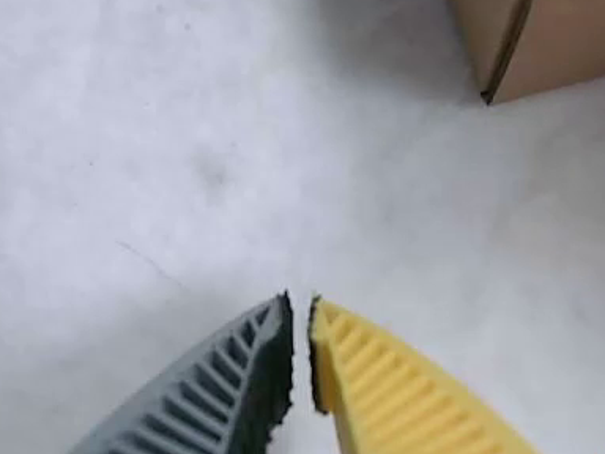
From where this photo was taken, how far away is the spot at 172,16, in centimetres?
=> The camera is 19.5 centimetres from the spot at 172,16.
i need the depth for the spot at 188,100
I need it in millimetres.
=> Maybe 189 millimetres.
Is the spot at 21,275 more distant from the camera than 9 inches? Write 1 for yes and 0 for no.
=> 0
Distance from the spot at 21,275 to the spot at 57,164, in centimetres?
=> ~2.9 centimetres
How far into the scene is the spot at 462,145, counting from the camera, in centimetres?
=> Its depth is about 17.8 centimetres.
